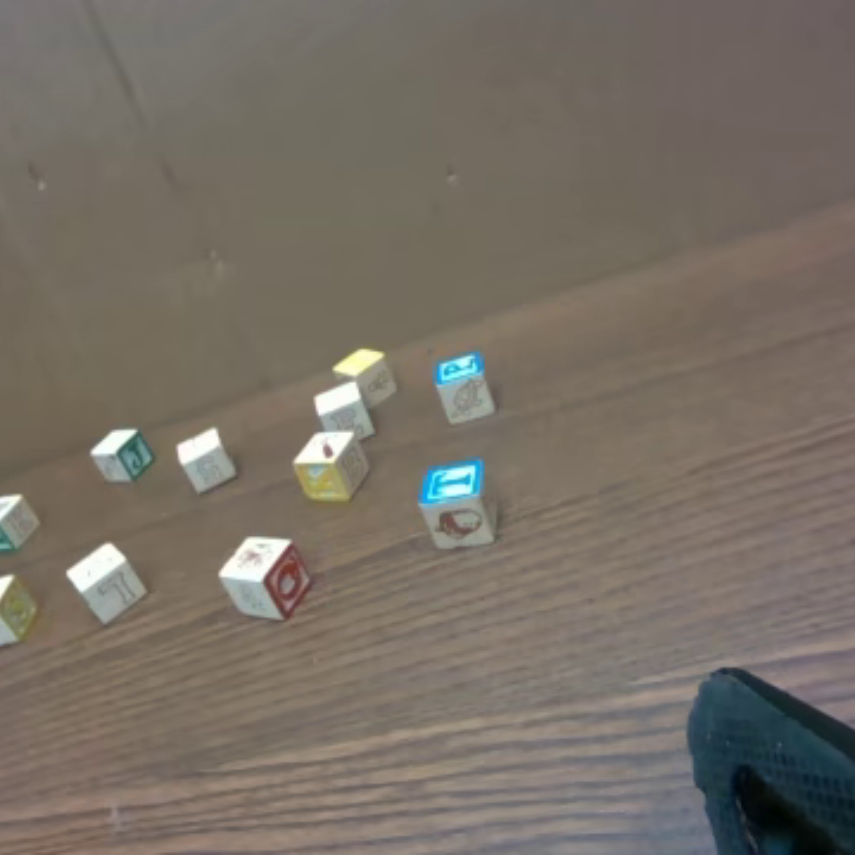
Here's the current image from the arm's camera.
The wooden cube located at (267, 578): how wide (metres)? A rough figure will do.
My estimate is 0.04 m.
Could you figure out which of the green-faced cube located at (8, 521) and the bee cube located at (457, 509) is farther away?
The more distant is the green-faced cube.
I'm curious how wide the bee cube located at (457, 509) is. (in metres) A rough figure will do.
0.03 m
